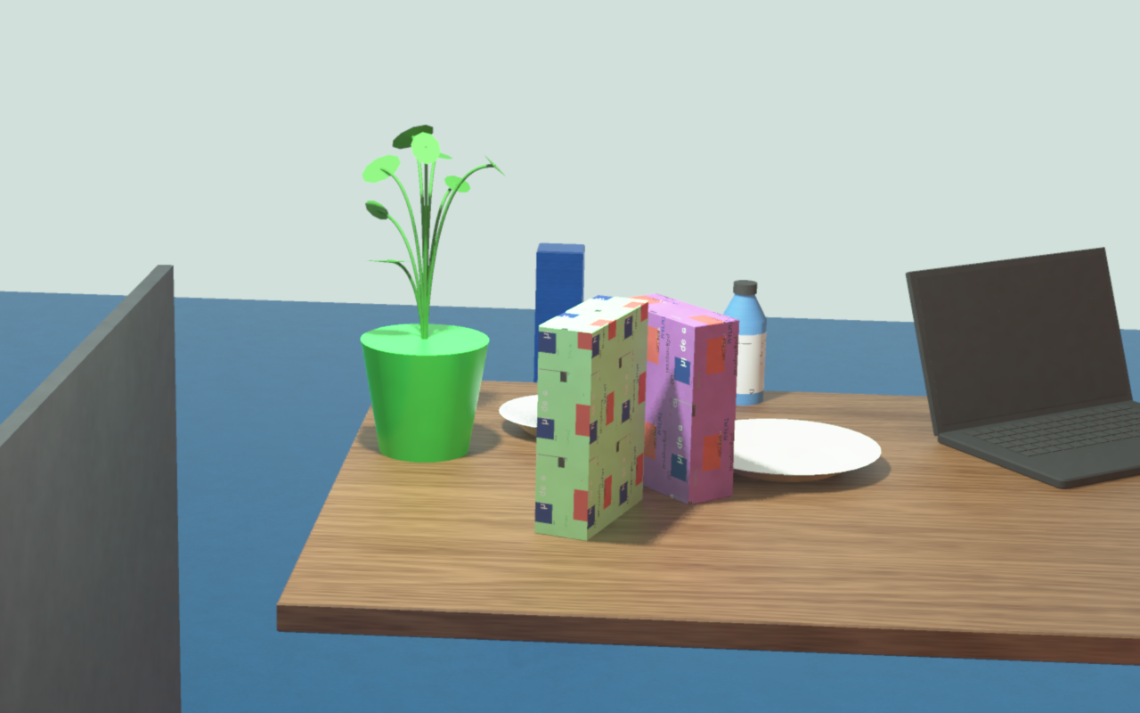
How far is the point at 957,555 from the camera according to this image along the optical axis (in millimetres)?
2556

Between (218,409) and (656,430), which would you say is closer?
(656,430)

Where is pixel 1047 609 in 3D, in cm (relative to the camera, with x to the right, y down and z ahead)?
(46.4, 24.5, 240.7)

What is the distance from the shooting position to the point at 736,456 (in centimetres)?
286.7

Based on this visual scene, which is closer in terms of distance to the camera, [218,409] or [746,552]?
[746,552]

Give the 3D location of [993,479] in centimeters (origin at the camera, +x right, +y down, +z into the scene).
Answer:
(48.1, 14.0, 281.6)

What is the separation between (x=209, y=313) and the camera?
747.4 centimetres

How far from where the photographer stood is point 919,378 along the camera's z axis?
692.4 centimetres

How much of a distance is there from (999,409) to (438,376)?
2.310 feet

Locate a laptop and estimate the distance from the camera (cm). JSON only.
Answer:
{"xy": [1029, 365], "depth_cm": 303.9}

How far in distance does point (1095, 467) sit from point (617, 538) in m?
0.607

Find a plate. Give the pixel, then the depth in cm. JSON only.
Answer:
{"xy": [798, 450], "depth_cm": 289.7}

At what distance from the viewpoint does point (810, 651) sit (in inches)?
92.88

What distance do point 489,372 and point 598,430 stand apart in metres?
4.315

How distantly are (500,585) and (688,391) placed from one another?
35.8 cm

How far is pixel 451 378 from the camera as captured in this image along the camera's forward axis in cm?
279.6

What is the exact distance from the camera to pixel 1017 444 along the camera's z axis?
2.912 metres

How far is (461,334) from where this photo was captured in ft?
9.416

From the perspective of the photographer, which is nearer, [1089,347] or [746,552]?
[746,552]
